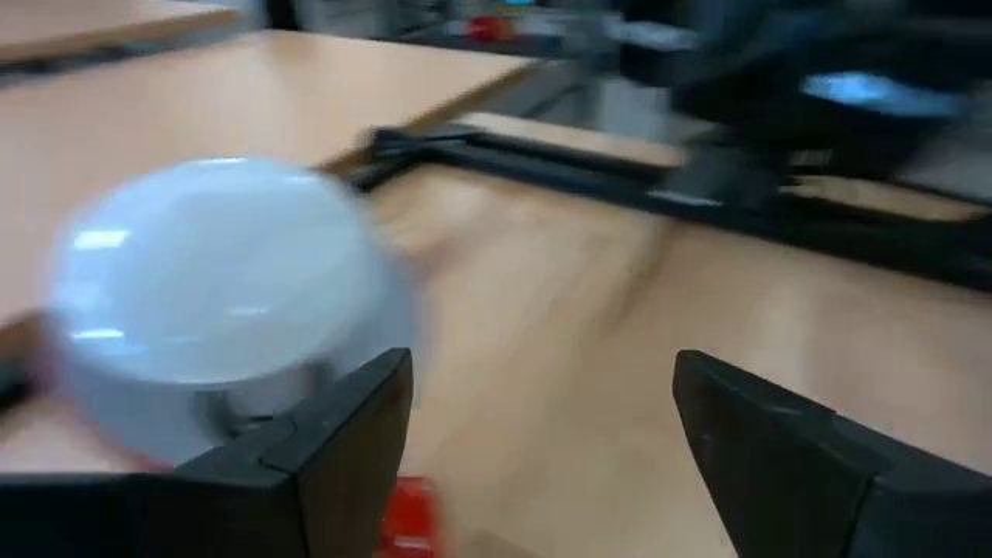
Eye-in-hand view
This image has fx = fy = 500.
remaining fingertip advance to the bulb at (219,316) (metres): 0.046
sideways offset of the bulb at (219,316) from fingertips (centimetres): left 9.8
